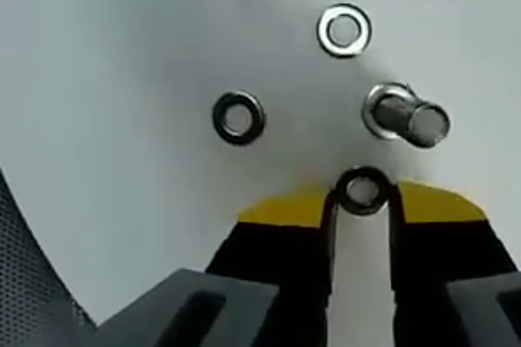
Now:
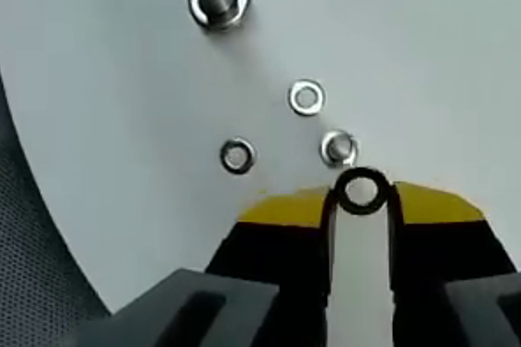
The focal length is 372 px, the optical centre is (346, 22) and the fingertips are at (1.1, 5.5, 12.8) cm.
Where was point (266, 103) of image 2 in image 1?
[284, 40]
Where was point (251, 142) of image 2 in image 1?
[257, 97]
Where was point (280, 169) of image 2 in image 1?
[300, 139]
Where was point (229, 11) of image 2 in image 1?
out of view
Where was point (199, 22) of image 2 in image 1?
out of view
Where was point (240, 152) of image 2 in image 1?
[243, 112]
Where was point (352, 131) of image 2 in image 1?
[408, 82]
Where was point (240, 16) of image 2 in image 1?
out of view
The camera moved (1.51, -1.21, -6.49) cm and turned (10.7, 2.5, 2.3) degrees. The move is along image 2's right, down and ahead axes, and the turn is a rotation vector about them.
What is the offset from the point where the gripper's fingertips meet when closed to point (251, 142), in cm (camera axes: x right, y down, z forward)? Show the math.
Match in image 1: (257, 97)
Lens distortion: too large to triangulate
Estimated depth: about 18.6 cm
Right of the camera: about -5.0 cm
Down from the camera: about 6.3 cm
Offset = (right, down, depth) - fingertips = (-5.0, 6.3, 18.6) - (1.1, 5.5, 12.8) = (-6.1, 0.8, 5.8) cm
If I closed now, would that point be between the fingertips? no
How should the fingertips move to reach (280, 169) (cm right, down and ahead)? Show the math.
Match in image 1: (300, 139)
Lens distortion: too large to triangulate
Estimated depth: about 18.2 cm
Right of the camera: about -3.4 cm
Down from the camera: about 7.7 cm
Offset = (right, down, depth) - fingertips = (-3.4, 7.7, 18.2) - (1.1, 5.5, 12.8) = (-4.5, 2.2, 5.4) cm
If I closed now, would that point be between the fingertips? no
